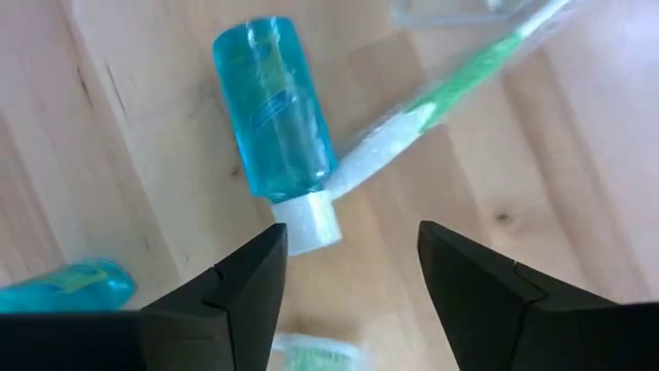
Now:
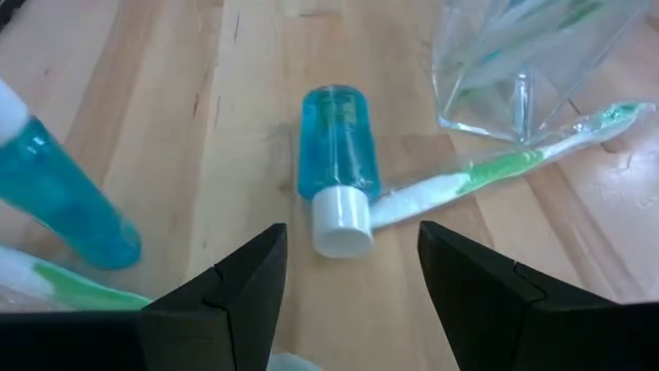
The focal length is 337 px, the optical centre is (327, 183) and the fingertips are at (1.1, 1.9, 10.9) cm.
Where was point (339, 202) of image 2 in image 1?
[304, 218]
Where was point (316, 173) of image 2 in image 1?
[270, 182]
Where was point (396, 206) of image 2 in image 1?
[360, 170]
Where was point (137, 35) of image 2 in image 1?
out of view
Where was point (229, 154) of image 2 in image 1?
[161, 147]
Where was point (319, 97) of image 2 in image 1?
[232, 54]
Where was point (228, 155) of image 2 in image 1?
[160, 148]
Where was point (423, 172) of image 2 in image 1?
[384, 107]
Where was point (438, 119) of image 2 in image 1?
[391, 14]
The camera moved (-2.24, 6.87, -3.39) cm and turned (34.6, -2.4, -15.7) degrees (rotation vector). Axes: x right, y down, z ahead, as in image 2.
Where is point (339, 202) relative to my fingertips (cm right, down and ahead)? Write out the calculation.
In image 1: (304, 218)
Lens distortion: small
Corrected for the turn = (304, 218) rotated by (-34.6, 2.4, 15.7) degrees = (269, 458)
Disparity in y = 458 - 202 = 256 px
Pixels from centre = 458 - 183 = 275 px
Depth = (focal length × move down - pixels from centre × move ahead) / disparity = (337 × 6.87 - 275 × (-3.39)) / 256 = (2315.19 - (-932.25)) / 256 = 3247.44 / 256 = 12.7 cm
Right of the camera = (x - centre x) × depth / focal length = (339 - 327) × 12.7 / 337 = 0.5 cm
Down from the camera = (y - centre y) × depth / focal length = (202 - 183) × 12.7 / 337 = 0.7 cm
From the fingertips = (right, down, depth) - fingertips = (0.5, 0.7, 12.7) - (1.1, 1.9, 10.9) = (-0.6, -1.2, 1.8) cm
Between the fingers? no
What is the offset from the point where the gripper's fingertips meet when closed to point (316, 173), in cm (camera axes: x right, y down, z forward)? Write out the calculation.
In image 1: (270, 182)
Lens distortion: small
Corrected for the turn = (270, 182) rotated by (-34.6, 2.4, 15.7) degrees = (246, 391)
Disparity in y = 391 - 173 = 218 px
Pixels from centre = 391 - 183 = 208 px
Depth = (focal length × move down - pixels from centre × move ahead) / disparity = (337 × 6.87 - 208 × (-3.39)) / 218 = (2315.19 - (-705.12)) / 218 = 3020.31 / 218 = 13.9 cm
Right of the camera = (x - centre x) × depth / focal length = (316 - 327) × 13.9 / 337 = -0.5 cm
Down from the camera = (y - centre y) × depth / focal length = (173 - 183) × 13.9 / 337 = -0.4 cm
From the fingertips = (right, down, depth) - fingertips = (-0.5, -0.4, 13.9) - (1.1, 1.9, 10.9) = (-1.6, -2.3, 3.0) cm
Between the fingers? no
